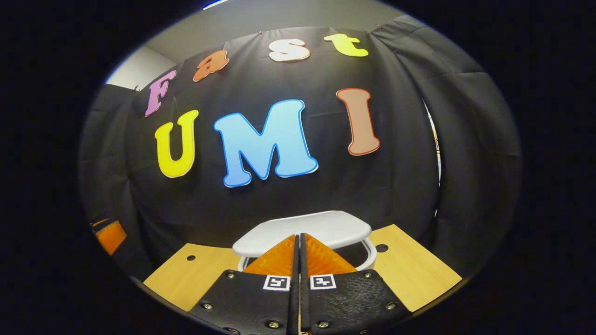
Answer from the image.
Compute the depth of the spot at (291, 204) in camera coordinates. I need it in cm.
51 centimeters
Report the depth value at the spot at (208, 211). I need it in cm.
51 centimeters
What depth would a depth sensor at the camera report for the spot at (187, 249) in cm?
51 centimeters
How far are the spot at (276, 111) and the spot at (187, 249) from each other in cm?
87 centimeters
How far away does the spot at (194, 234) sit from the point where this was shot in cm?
54 centimeters
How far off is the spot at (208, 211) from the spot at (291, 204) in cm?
35 centimeters
